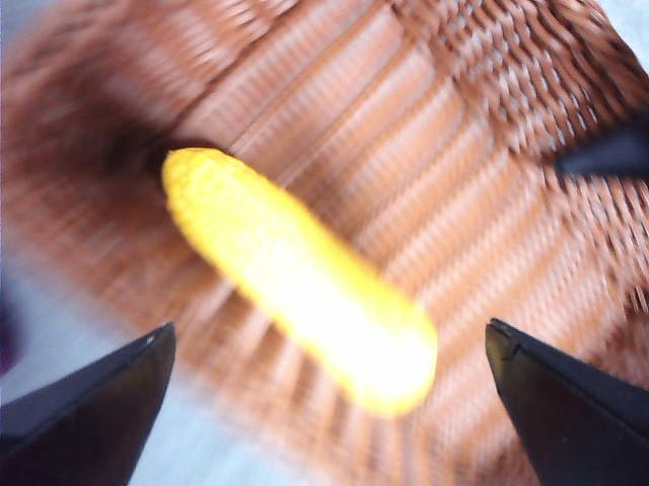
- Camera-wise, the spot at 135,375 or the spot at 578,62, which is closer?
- the spot at 135,375
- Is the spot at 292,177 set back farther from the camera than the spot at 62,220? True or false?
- true
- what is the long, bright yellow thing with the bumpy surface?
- it looks like a corn cob.
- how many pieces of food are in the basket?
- there's just one.
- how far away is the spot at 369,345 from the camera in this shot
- 0.226 meters
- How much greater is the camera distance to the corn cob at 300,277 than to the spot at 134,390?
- 0.116 meters
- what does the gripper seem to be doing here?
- picking something from a basket or placing it there
